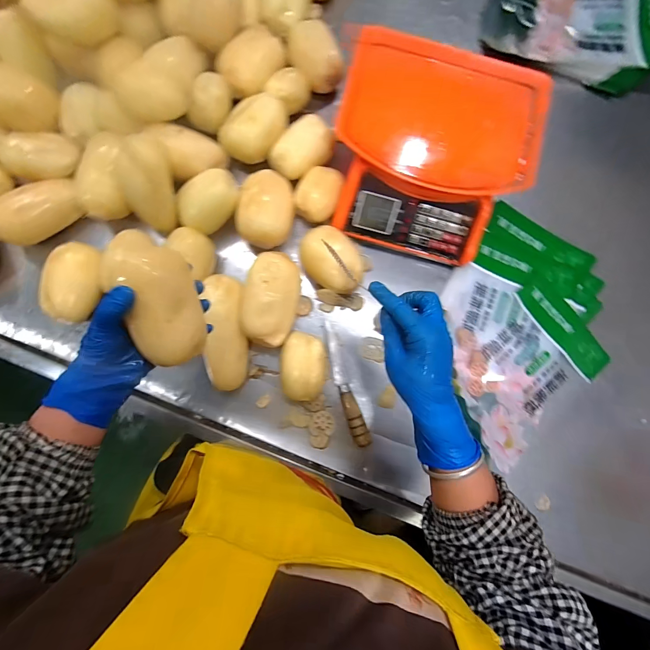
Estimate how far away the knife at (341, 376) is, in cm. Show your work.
Edge pixels: (325, 319), (369, 445)
Actual span across the line of sight ≈ 21.1 cm
Span in pixels = √((369 − 325)² + (445 − 319)²) = 133 px
Focal length ≈ 320 px
Depth = focal length × actual span / span in pixels = 320 × 21.1 / 133 = 50.8 cm
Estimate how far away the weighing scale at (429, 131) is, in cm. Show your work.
Edge pixels: (462, 49), (405, 254)
Actual span across the line of sight ≈ 33.4 cm
Span in pixels = √((462 − 405)² + (254 − 49)²) = 213 px
Depth = focal length × actual span / span in pixels = 320 × 33.4 / 213 = 50.2 cm
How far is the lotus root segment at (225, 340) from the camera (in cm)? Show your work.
Edge pixels: (224, 274), (225, 391)
Actual span across the line of sight ≈ 17.9 cm
Span in pixels = √((225 − 224)² + (391 − 274)²) = 117 px
Depth = focal length × actual span / span in pixels = 320 × 17.9 / 117 = 49.0 cm
